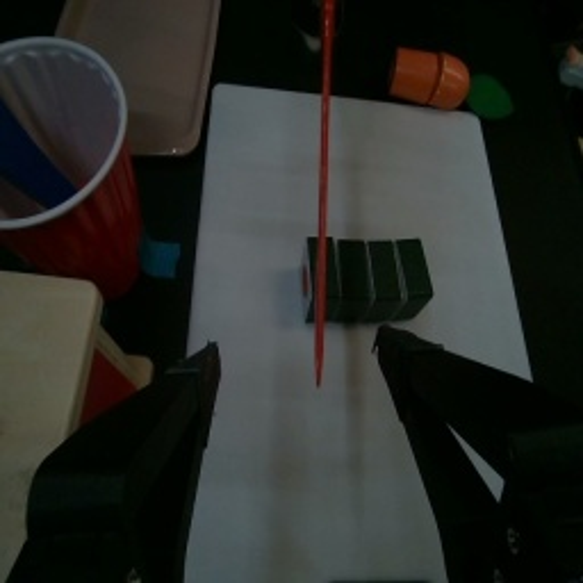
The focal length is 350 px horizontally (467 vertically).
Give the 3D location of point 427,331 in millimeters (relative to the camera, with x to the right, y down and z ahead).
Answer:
(115, 22, 299)

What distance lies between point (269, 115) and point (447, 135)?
0.194m

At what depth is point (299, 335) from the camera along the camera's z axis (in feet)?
0.941

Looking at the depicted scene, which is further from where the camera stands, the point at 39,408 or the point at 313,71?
the point at 313,71

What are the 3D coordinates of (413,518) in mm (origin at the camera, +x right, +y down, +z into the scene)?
(88, 119, 252)

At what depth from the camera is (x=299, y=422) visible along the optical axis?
0.266 meters

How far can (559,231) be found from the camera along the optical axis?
14.27 inches

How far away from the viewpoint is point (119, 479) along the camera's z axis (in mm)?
70

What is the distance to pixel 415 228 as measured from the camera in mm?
338

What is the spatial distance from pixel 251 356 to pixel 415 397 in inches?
6.80

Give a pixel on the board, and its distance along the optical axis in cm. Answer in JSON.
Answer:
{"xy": [345, 160], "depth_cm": 35.4}

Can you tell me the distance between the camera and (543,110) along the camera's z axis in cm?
41.2

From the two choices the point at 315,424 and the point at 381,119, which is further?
the point at 381,119

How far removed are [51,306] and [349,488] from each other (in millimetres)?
206

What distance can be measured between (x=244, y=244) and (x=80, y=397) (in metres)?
0.173

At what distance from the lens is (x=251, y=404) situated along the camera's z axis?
0.874ft

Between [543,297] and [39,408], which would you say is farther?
[543,297]

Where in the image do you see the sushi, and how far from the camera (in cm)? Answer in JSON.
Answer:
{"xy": [367, 276], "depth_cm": 26.2}

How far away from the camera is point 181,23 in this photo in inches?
15.64
